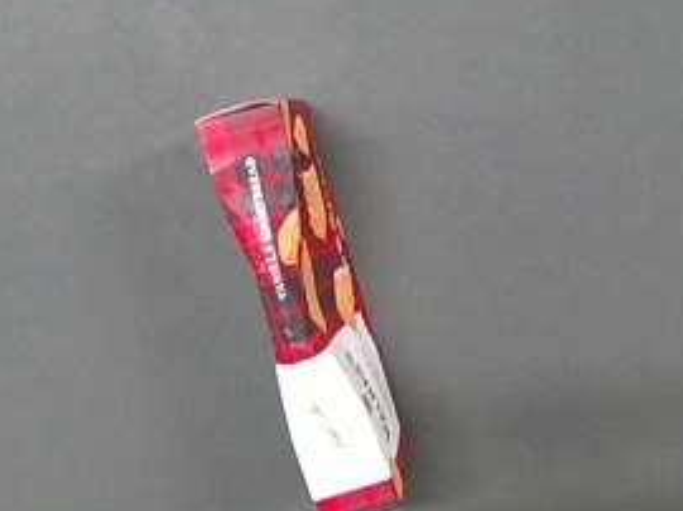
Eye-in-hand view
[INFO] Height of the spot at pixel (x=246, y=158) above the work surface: 9.4 centimeters
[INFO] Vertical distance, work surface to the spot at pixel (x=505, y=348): 0.0 centimeters
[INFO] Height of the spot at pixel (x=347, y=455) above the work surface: 9.4 centimeters
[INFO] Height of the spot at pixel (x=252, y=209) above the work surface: 9.7 centimeters
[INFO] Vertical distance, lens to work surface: 56.7 centimeters
